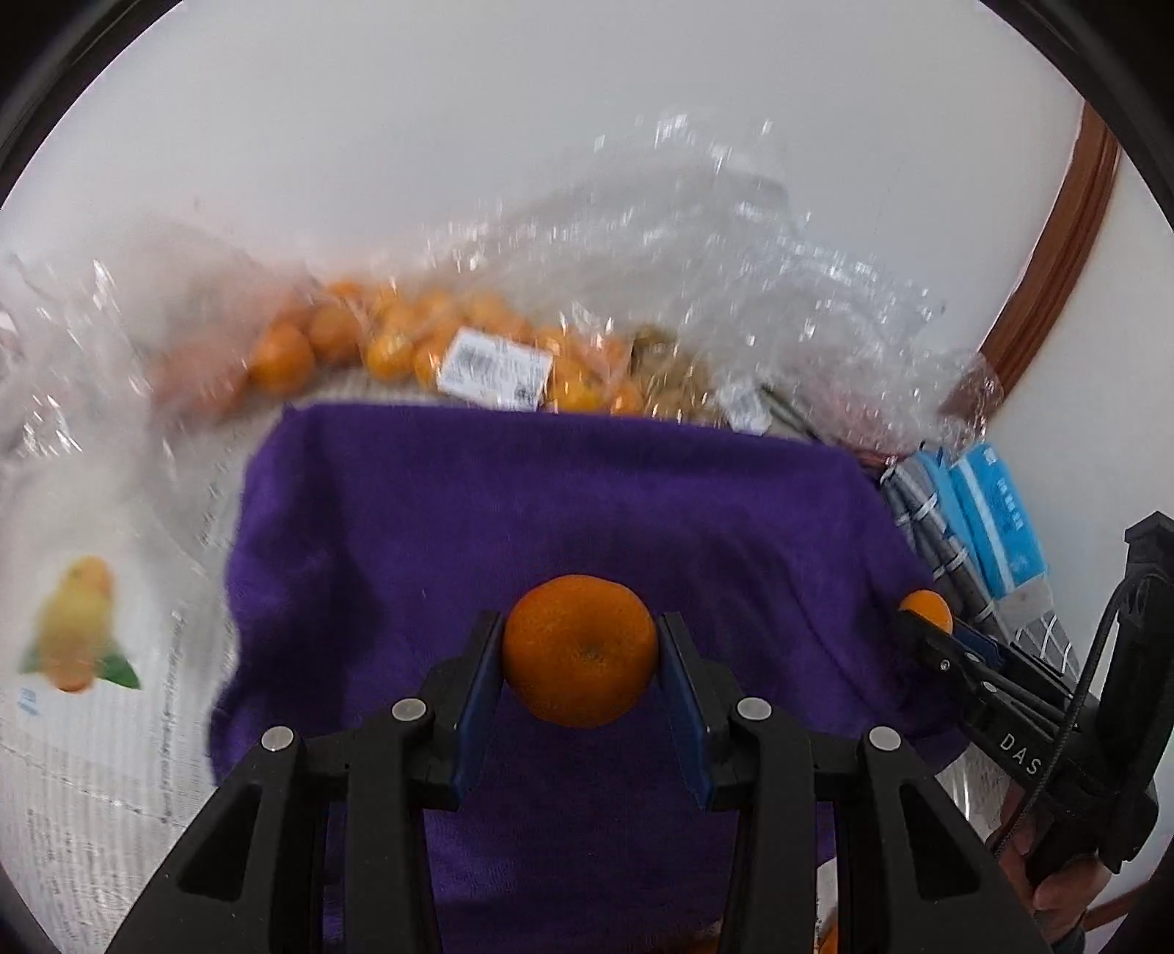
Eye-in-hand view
Which half of the photo could you skip when looking for the part of the purple towel near (385, 525), left or right? -> right
Which direction of camera yaw, right or left, would take the purple towel near (385, 525) farther from the middle of the image? -> right
